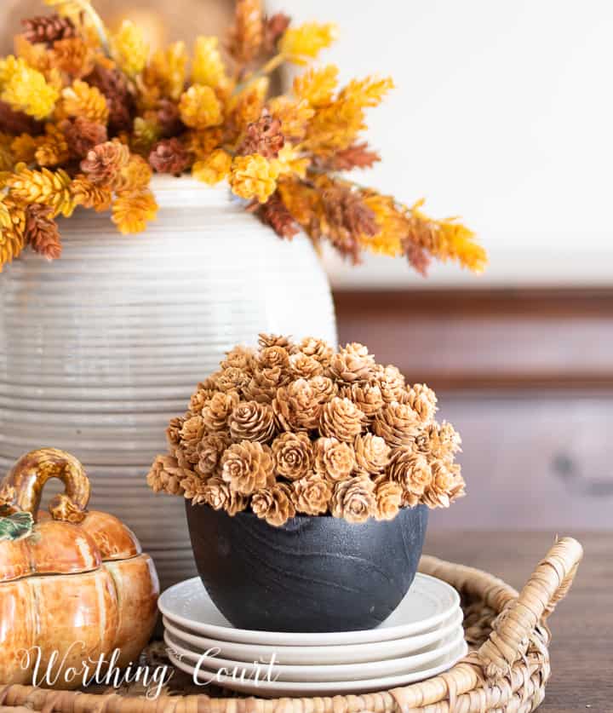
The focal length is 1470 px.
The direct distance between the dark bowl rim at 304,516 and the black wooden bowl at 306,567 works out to 3cm.
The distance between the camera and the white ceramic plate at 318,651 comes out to 80cm.
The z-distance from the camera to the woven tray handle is 82cm.
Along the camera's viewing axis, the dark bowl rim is 80cm out.
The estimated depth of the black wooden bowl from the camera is 80cm.
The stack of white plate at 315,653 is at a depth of 80cm.
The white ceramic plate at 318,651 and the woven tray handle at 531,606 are 12cm apart.
